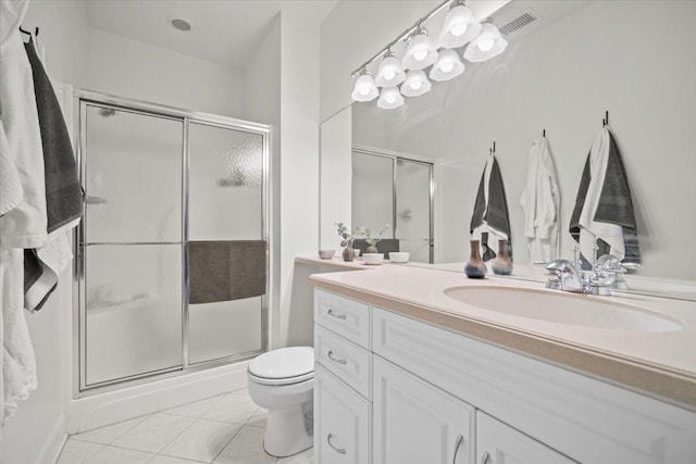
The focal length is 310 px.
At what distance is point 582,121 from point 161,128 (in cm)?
234

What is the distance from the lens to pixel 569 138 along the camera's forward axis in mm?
1052

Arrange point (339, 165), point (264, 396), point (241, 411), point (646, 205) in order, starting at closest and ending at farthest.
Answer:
point (646, 205), point (264, 396), point (241, 411), point (339, 165)

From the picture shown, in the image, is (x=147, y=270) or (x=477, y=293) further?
(x=147, y=270)

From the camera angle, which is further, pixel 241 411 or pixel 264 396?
pixel 241 411

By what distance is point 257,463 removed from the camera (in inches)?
55.4

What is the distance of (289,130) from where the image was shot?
2.26 metres

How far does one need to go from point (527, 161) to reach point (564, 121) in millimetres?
173

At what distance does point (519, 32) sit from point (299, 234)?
1702mm

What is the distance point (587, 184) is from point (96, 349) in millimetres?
2635

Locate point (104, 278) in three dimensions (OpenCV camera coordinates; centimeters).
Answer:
(-149, 29, 187)

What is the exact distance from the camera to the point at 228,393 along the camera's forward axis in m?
2.08

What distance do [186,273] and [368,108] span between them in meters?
1.62

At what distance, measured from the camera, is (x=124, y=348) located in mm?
2043

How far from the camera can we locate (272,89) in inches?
93.1

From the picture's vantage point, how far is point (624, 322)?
2.60 feet

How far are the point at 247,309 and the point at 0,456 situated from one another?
144 cm

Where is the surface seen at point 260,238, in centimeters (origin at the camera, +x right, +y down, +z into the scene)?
(-65, 5, 228)

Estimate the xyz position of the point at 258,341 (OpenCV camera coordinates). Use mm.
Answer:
(-677, 829, 2314)

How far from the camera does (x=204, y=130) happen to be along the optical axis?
2145mm

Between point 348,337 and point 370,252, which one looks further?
point 370,252

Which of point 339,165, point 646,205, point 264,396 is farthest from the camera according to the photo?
point 339,165

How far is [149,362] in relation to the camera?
2.06 metres
